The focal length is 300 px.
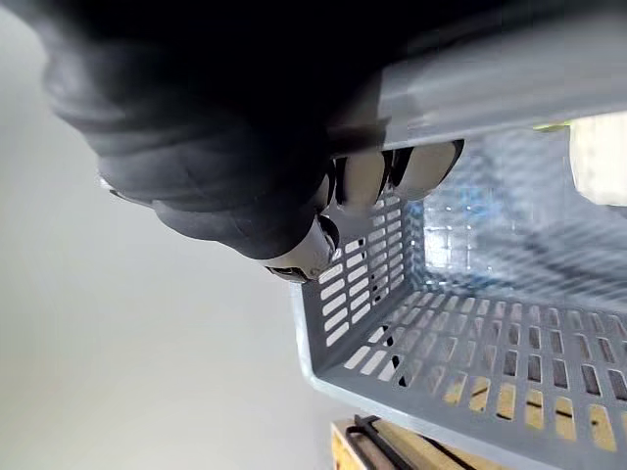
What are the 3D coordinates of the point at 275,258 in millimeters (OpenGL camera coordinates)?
(-9, -4, -86)

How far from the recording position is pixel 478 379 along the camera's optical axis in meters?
0.23

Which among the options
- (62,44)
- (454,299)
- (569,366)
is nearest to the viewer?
(62,44)

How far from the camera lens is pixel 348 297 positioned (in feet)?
0.98

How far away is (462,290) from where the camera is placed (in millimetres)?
329

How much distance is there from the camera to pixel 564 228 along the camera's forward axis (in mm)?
267

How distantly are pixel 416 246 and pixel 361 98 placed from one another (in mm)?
313

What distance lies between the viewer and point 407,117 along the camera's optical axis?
65 millimetres

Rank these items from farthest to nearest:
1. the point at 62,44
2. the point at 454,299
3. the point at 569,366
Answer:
the point at 454,299, the point at 569,366, the point at 62,44

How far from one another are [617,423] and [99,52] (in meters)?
0.28

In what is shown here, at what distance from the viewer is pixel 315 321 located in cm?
27.3

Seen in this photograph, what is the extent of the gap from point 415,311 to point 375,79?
11.46 inches

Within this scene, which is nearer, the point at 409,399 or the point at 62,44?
the point at 62,44

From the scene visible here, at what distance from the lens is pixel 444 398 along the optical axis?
0.720ft

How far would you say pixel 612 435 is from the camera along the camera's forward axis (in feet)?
0.54

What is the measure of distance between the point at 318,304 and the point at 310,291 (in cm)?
1.9

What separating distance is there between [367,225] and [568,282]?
7.54 inches

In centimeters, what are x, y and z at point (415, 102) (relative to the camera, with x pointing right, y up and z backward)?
(2.3, 3.0, -6.2)

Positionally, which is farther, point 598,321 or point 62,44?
point 598,321

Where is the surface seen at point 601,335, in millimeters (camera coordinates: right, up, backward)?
(234, -71, -229)

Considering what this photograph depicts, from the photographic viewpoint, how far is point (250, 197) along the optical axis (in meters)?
0.06

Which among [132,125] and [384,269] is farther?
[384,269]

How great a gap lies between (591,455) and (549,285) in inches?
6.49
